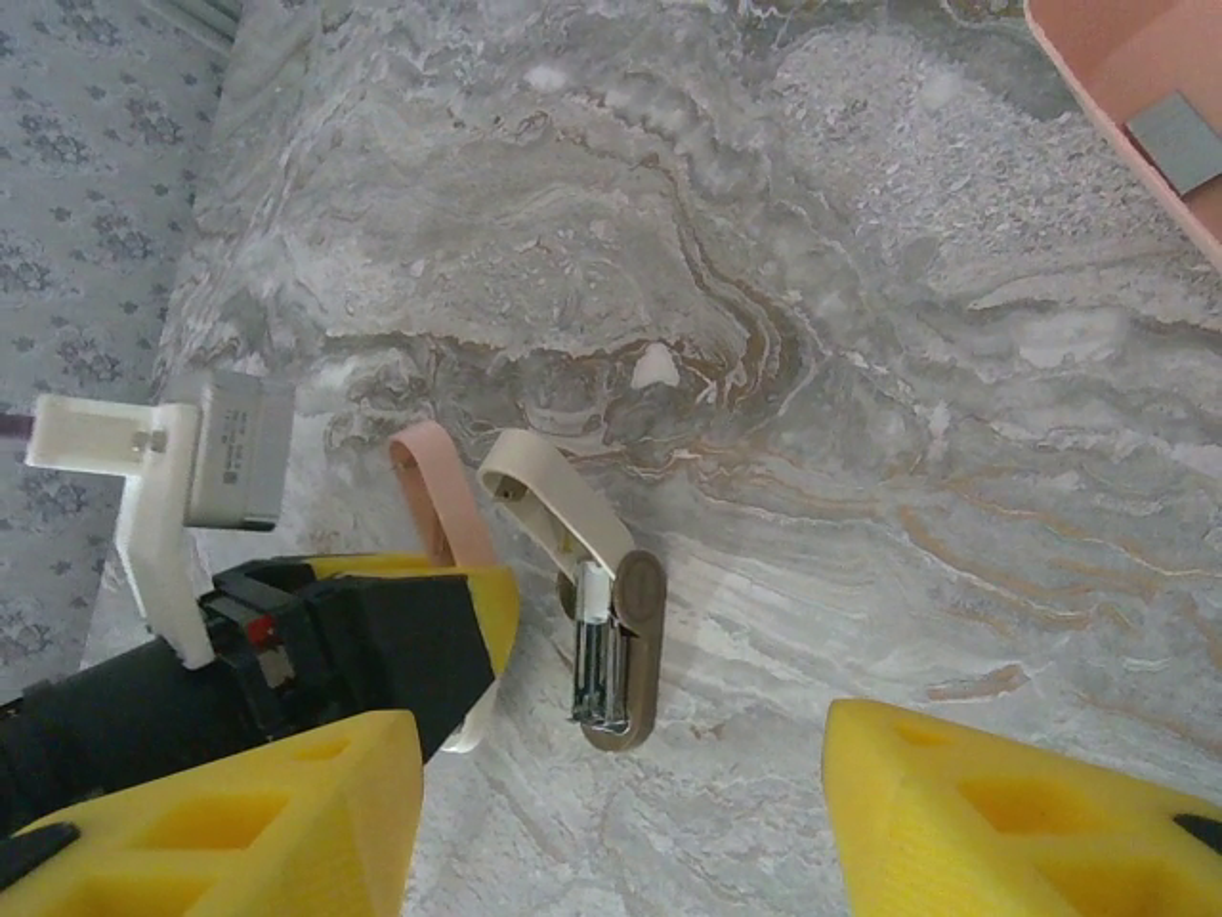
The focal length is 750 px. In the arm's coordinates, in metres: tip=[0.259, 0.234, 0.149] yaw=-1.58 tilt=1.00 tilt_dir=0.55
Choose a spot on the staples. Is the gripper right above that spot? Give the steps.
Staples: at (1169, 144)
Where the gripper would land: (952, 728)
Error right in the image ≈ 0.077 m
Error up in the image ≈ 0.135 m
Image right, in the arm's axes = (cos(yaw), sin(yaw)) = (cos(-1.58), sin(-1.58)) = (-0.009, -1.000)
Image up, in the arm's axes = (-sin(yaw), cos(yaw)) = (1.000, -0.009)
Move = error right × image right + error up × image up = 0.077 × (-0.009, -1.000) + 0.135 × (1.000, -0.009) = (0.134, -0.078) m
Goal = tip + move = (0.259, 0.234) + (0.134, -0.078) = (0.393, 0.156) m
Distance to move = √(0.134² + (-0.078)²) = 0.155 m
Lined up (within 0.02 m)? 0.155 ≥ 0.02, so no
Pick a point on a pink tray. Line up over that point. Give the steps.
Pink tray: at (1142, 56)
Where the gripper would land: (952, 728)
Error right in the image ≈ 0.077 m
Error up in the image ≈ 0.164 m
Image right, in the arm's axes = (cos(yaw), sin(yaw)) = (cos(-1.58), sin(-1.58)) = (-0.009, -1.000)
Image up, in the arm's axes = (-sin(yaw), cos(yaw)) = (1.000, -0.009)
Move = error right × image right + error up × image up = 0.077 × (-0.009, -1.000) + 0.164 × (1.000, -0.009) = (0.163, -0.078) m
Goal = tip + move = (0.259, 0.234) + (0.163, -0.078) = (0.422, 0.156) m
Distance to move = √(0.163² + (-0.078)²) = 0.181 m
Lined up before the move (within 0.02 m)? 0.181 ≥ 0.02, so no
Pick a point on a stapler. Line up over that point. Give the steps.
Stapler: at (611, 660)
Where the gripper would land: (952, 728)
Error right in the image ≈ -0.096 m
Error up in the image ≈ 0.023 m
Image right, in the arm's axes = (cos(yaw), sin(yaw)) = (cos(-1.58), sin(-1.58)) = (-0.009, -1.000)
Image up, in the arm's axes = (-sin(yaw), cos(yaw)) = (1.000, -0.009)
Move = error right × image right + error up × image up = -0.096 × (-0.009, -1.000) + 0.023 × (1.000, -0.009) = (0.024, 0.096) m
Goal = tip + move = (0.259, 0.234) + (0.024, 0.096) = (0.283, 0.330) m
Distance to move = √(0.024² + 0.096²) = 0.099 m
Lined up before the move (within 0.02 m)? 0.099 ≥ 0.02, so no
